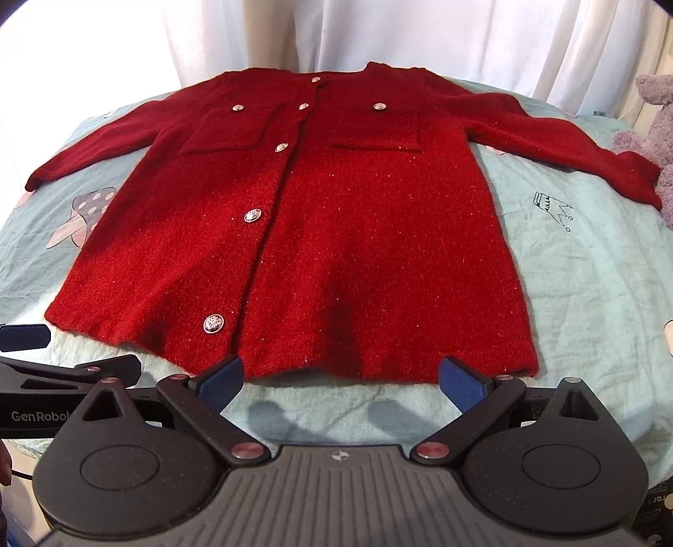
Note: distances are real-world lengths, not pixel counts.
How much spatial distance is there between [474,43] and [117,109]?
809 millimetres

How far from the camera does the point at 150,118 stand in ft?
1.45

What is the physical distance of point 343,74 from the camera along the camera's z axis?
0.48m

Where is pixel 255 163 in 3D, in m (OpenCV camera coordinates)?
(-0.096, -0.145, 0.338)

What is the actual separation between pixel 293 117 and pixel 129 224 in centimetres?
25.9

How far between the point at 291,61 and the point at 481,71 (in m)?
0.40

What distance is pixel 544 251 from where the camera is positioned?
28.1 cm

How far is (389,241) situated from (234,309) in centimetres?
14.3

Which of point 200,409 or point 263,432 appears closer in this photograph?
point 200,409

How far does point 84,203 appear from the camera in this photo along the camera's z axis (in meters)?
0.35

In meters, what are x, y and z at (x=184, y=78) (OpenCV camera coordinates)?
(-0.348, -0.474, 0.534)

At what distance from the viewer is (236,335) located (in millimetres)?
229

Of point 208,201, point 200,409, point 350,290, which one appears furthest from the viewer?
point 208,201

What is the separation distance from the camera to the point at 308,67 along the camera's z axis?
0.53 m

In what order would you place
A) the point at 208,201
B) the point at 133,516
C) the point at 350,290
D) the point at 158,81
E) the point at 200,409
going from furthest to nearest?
the point at 158,81 → the point at 208,201 → the point at 350,290 → the point at 200,409 → the point at 133,516

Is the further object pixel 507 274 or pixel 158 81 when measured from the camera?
pixel 158 81

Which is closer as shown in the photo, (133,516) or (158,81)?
(133,516)

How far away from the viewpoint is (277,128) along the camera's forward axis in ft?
1.24

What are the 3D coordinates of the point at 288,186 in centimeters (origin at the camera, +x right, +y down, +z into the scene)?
(-5.2, -10.6, 31.4)

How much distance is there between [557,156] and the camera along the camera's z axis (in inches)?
13.68

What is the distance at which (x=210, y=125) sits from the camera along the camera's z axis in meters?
0.40

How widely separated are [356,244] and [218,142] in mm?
257

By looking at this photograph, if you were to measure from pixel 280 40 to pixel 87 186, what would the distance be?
447mm
